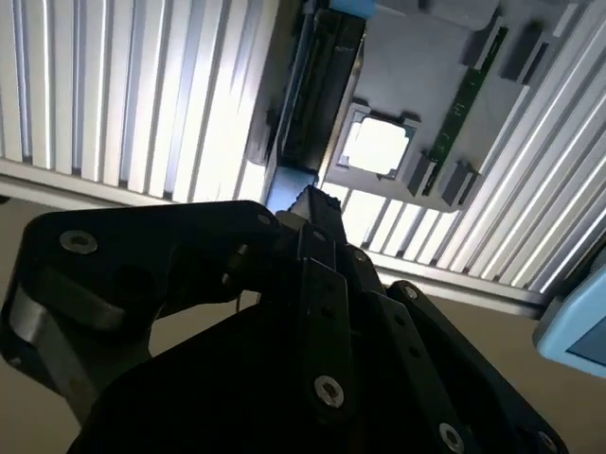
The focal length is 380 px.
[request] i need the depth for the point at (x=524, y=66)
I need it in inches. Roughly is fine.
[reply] 11 inches, roughly.
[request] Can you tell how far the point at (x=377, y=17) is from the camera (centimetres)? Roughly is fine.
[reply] Roughly 27 centimetres from the viewpoint.
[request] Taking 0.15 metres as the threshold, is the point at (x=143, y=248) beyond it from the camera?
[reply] no
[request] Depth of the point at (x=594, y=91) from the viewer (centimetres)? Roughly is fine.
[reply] 31 centimetres.
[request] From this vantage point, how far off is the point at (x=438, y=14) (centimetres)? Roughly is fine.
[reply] The camera is 27 centimetres from the point at (x=438, y=14).
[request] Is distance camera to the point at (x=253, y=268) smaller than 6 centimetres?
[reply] no
